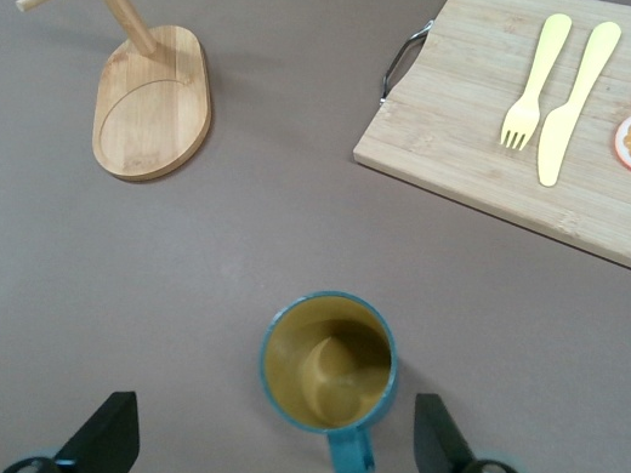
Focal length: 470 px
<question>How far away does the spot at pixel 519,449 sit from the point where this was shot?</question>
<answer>approximately 31.9 centimetres</answer>
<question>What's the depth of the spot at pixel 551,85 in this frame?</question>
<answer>approximately 41.4 centimetres</answer>
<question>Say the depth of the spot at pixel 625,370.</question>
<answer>approximately 32.6 centimetres</answer>
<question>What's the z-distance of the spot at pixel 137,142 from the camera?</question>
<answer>approximately 49.9 centimetres</answer>
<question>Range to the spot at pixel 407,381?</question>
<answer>approximately 35.3 centimetres</answer>
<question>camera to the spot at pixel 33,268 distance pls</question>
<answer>approximately 47.0 centimetres</answer>
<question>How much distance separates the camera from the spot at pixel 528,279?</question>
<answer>approximately 36.6 centimetres</answer>
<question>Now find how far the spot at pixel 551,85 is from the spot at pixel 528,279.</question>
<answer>approximately 17.7 centimetres</answer>
